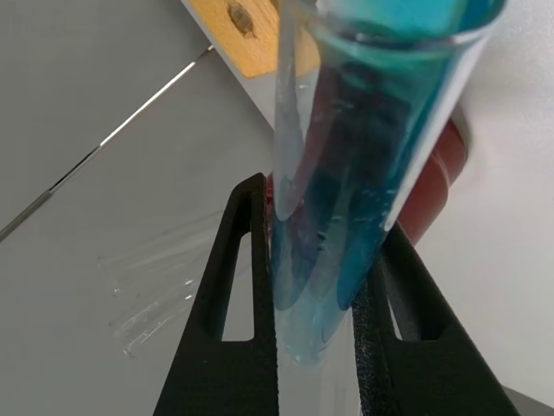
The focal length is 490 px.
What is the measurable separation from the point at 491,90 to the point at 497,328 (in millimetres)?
250

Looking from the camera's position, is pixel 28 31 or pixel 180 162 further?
pixel 180 162

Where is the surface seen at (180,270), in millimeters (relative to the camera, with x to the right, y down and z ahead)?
(-74, 47, 367)

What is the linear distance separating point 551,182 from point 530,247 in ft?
0.214

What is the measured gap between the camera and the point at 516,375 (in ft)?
1.465

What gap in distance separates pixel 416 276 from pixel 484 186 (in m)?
0.202

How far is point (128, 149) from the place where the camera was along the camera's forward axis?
336 millimetres

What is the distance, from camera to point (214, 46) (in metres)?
0.344

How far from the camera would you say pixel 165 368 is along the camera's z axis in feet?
1.216

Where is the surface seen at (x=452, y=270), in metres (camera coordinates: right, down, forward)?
(0.137, 0.048, 0.381)

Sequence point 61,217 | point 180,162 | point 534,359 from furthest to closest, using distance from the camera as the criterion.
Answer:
point 534,359 → point 180,162 → point 61,217

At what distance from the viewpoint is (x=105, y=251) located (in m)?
0.336

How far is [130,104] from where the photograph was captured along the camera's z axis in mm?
332

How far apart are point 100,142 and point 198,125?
0.238ft

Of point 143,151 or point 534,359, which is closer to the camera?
point 143,151

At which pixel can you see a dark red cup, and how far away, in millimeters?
(435, 182), 238 millimeters

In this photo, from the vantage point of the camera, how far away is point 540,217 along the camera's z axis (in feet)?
0.857

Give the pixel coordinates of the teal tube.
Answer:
[359,129]

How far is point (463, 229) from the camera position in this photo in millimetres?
327
